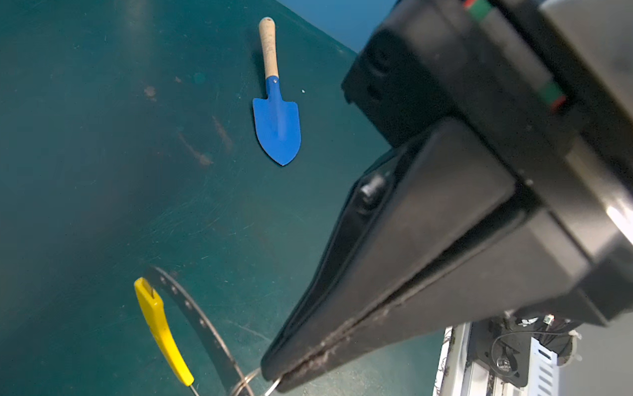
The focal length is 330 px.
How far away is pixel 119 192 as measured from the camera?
30.2 centimetres

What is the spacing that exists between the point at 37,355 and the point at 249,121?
1.042 feet

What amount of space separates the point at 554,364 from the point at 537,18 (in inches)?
18.84

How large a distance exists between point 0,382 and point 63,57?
12.56 inches

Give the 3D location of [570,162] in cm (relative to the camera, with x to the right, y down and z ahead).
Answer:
(5.4, -0.6, 8.8)

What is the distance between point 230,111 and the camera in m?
0.415

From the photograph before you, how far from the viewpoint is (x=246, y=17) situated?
1.690ft

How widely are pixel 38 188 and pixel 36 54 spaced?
16.1cm

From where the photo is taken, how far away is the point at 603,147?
8.9 cm

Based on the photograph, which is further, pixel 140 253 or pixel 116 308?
pixel 140 253

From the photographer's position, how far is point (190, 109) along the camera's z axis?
39.0 centimetres

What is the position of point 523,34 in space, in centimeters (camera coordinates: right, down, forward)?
(4.3, -3.3, 9.0)

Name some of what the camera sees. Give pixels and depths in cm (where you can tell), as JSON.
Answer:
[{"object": "dark-grey perforated hoop", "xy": [191, 310]}, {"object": "blue trowel", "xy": [277, 120], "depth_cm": 42.8}, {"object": "yellow sleeve", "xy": [163, 333]}]

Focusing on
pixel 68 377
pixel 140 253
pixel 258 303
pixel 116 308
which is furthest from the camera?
pixel 258 303

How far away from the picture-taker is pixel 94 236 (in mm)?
272

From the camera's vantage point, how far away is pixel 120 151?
323 millimetres

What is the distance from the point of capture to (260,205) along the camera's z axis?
1.205ft

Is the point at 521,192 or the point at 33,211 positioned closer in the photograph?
the point at 521,192
